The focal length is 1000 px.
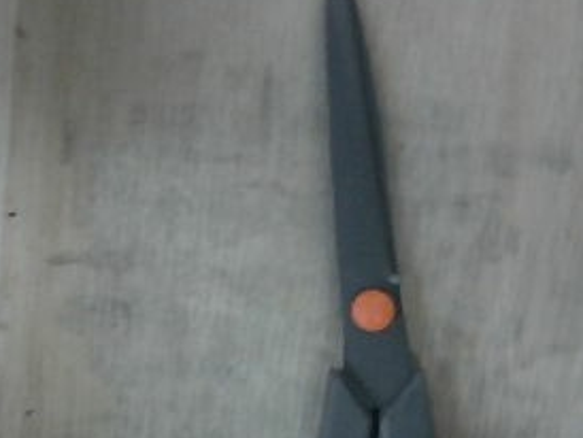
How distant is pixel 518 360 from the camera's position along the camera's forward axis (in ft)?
0.776

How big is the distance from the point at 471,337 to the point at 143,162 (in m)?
0.088

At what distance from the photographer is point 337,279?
23.8cm

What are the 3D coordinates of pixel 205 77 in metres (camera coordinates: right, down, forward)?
(-0.021, -0.033, 0.238)

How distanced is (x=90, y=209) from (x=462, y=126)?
0.295 feet

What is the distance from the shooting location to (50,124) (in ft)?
0.796

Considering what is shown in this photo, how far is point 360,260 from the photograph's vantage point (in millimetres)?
232

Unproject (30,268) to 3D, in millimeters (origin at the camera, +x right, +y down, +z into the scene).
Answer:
(-65, 12, 245)

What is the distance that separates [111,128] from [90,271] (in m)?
0.035

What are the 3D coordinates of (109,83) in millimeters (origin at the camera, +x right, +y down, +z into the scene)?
(-44, -33, 241)

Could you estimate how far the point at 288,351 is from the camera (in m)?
0.241

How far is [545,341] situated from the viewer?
0.774 ft

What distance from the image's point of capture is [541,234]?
0.769 ft

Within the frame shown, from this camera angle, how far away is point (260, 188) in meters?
0.239

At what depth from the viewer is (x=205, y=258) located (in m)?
0.241

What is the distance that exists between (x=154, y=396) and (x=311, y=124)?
77 millimetres

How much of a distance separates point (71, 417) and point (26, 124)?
0.245ft

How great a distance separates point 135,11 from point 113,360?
0.085 m
